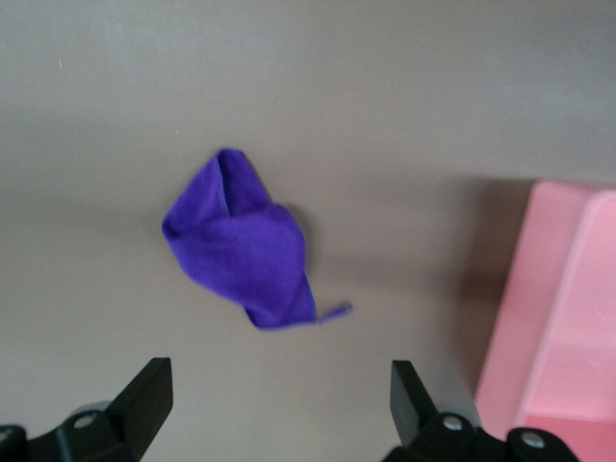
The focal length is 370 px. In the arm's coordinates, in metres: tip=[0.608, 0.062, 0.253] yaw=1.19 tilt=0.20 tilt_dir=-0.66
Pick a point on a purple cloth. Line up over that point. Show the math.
Purple cloth: pixel (236, 241)
Where the gripper would land: (310, 216)
Gap right in the picture ≈ -0.075 m
Gap up in the picture ≈ -0.017 m
Picture right, in the arm's axes = (cos(yaw), sin(yaw)) = (cos(1.19), sin(1.19)) = (0.372, 0.928)
Picture up, in the arm's axes = (-sin(yaw), cos(yaw)) = (-0.928, 0.372)
Move = gap right × picture right + gap up × picture up = -0.075 × (0.372, 0.928) + (-0.017) × (-0.928, 0.372) = (-0.012, -0.076) m
Goal = tip + move = (0.608, 0.062) + (-0.012, -0.076) = (0.596, -0.014) m
Distance to move = √((-0.012)² + (-0.076)²) = 0.077 m
Lined up before moving (within 0.02 m)? 0.077 ≥ 0.02, so no
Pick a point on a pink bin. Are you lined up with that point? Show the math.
Pink bin: pixel (549, 377)
Where the gripper would land: (310, 216)
Gap right in the picture ≈ 0.296 m
Gap up in the picture ≈ -0.209 m
Picture right, in the arm's axes = (cos(yaw), sin(yaw)) = (cos(1.19), sin(1.19)) = (0.372, 0.928)
Picture up, in the arm's axes = (-sin(yaw), cos(yaw)) = (-0.928, 0.372)
Move = gap right × picture right + gap up × picture up = 0.296 × (0.372, 0.928) + (-0.209) × (-0.928, 0.372) = (0.304, 0.197) m
Goal = tip + move = (0.608, 0.062) + (0.304, 0.197) = (0.912, 0.259) m
Distance to move = √(0.304² + 0.197²) = 0.362 m
Lined up (within 0.02 m)? 0.362 ≥ 0.02, so no
